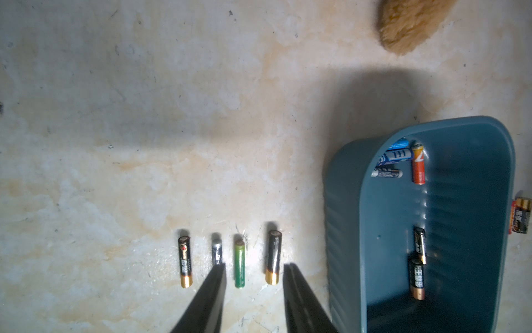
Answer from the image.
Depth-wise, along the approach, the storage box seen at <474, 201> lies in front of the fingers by 0.095 m.
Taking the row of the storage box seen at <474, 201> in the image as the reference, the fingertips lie below it.
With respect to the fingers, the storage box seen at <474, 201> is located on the right.
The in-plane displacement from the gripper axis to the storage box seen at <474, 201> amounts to 0.225 m to the right and 0.029 m down.
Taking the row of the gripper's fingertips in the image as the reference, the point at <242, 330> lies below it.
